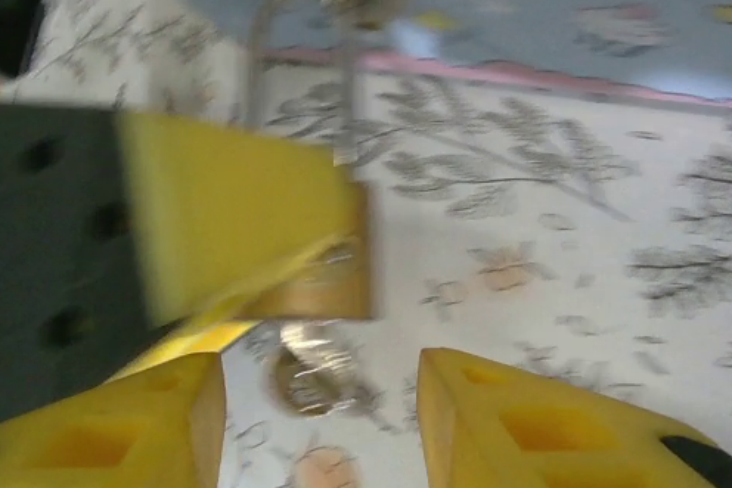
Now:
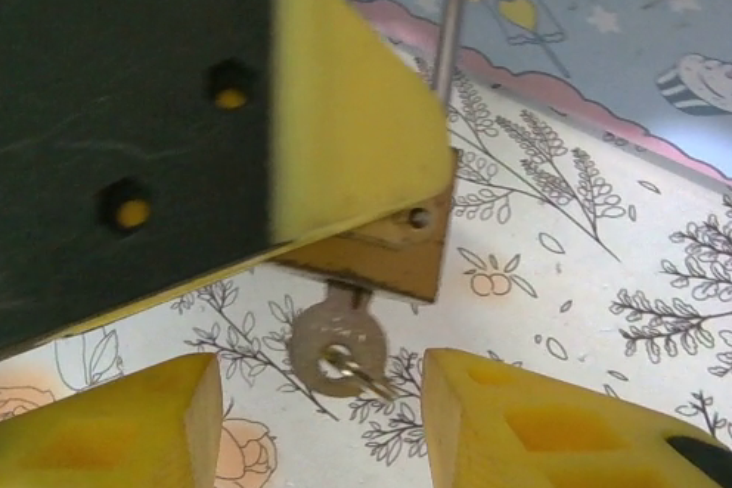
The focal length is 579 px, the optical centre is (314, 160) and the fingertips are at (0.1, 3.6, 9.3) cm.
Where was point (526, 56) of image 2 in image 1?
[468, 51]
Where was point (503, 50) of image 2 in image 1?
[448, 52]
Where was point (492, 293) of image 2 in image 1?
[511, 284]
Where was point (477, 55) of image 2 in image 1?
[435, 62]
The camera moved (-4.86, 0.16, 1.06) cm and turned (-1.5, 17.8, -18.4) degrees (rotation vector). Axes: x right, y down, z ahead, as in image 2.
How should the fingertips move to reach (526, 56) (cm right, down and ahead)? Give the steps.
In image 1: (468, 51)
Lens distortion: small
Without the rotation = (468, 51) rotated by (1.5, -17.8, 18.4) degrees = (316, 64)
Shift in x = 316 - 526 = -210 px
Pixels from centre = 316 - 314 = 2 px
Depth = (focal length × move right - pixels from centre × move ahead) / shift = (579 × (-4.86) - 2 × 1.06) / (-210) = (-2813.94 - 2.12) / (-210) = -2816.06 / (-210) = 13.4 cm
Right of the camera = (x - centre x) × depth / focal length = (526 - 314) × 13.4 / 579 = 4.9 cm
Down from the camera = (y - centre y) × depth / focal length = (56 - 160) × 13.4 / 579 = -2.4 cm
Offset = (right, down, depth) - fingertips = (4.9, -2.4, 13.4) - (0.1, 3.6, 9.3) = (4.8, -6.0, 4.1) cm
Is that point where the fingertips would close? no
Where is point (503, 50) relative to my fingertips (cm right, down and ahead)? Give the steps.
In image 1: (448, 52)
Lens distortion: small
Without the rotation = (448, 52) rotated by (1.5, -17.8, 18.4) degrees = (298, 58)
Shift in x = 298 - 503 = -205 px
Pixels from centre = 298 - 314 = -16 px
Depth = (focal length × move right - pixels from centre × move ahead) / shift = (579 × (-4.86) - (-16) × 1.06) / (-205) = (-2813.94 - (-16.96)) / (-205) = -2796.98 / (-205) = 13.6 cm
Right of the camera = (x - centre x) × depth / focal length = (503 - 314) × 13.6 / 579 = 4.4 cm
Down from the camera = (y - centre y) × depth / focal length = (50 - 160) × 13.6 / 579 = -2.6 cm
Offset = (right, down, depth) - fingertips = (4.4, -2.6, 13.6) - (0.1, 3.6, 9.3) = (4.3, -6.2, 4.3) cm
Is that point where the fingertips would close? no
